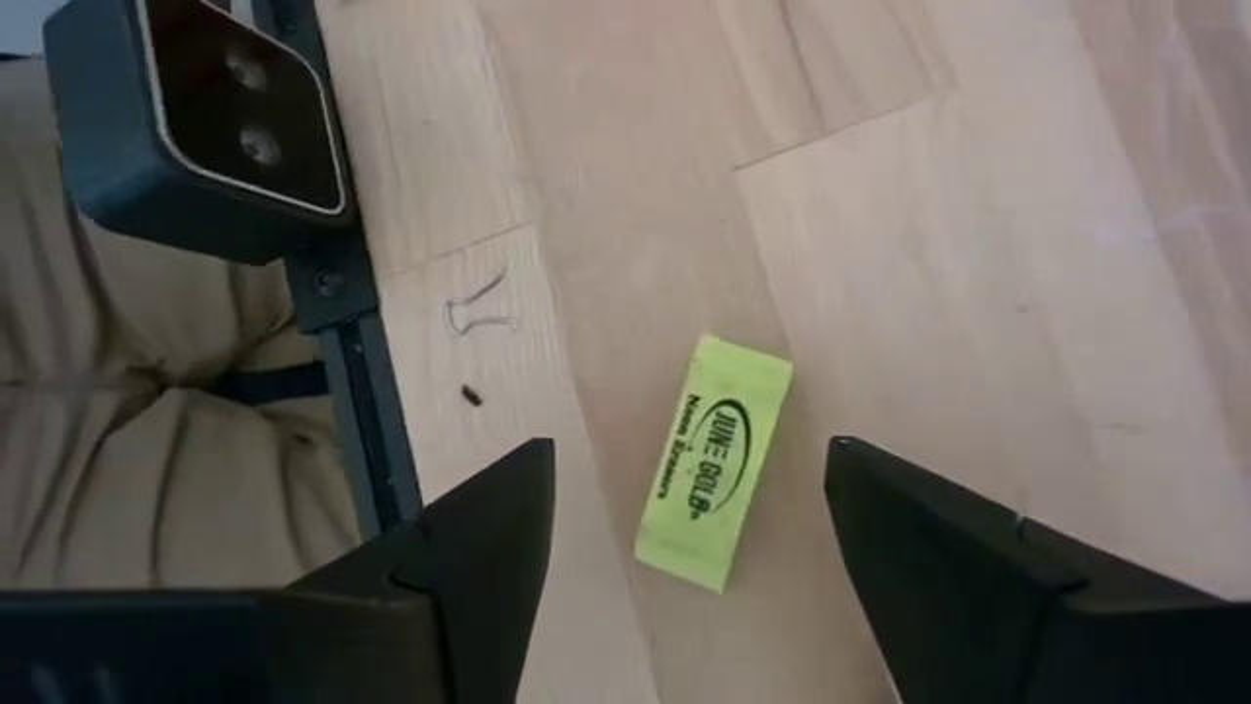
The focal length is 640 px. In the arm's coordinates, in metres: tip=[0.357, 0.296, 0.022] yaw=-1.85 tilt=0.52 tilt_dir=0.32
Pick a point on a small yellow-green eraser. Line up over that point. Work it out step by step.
Small yellow-green eraser: pixel (735, 378)
Going straight down, the gripper lands at: (708, 454)
Gap right in the picture ~ 0.005 m
Gap up in the picture ~ 0.015 m
Picture right, in the arm's axes = (cos(yaw), sin(yaw)) = (cos(-1.85), sin(-1.85)) = (-0.276, -0.961)
Picture up, in the arm's axes = (-sin(yaw), cos(yaw)) = (0.961, -0.276)
Move = gap right * picture right + gap up * picture up = 0.005 * (-0.276, -0.961) + 0.015 * (0.961, -0.276) = (0.013, -0.009) m
Target = tip + move = (0.357, 0.296) + (0.013, -0.009) = (0.370, 0.287) m
Length of the move = sqrt(0.013**2 + (-0.009)**2) = 0.016 m
Lined up to begin with (within 0.02 m)? 0.016 < 0.02, so yes
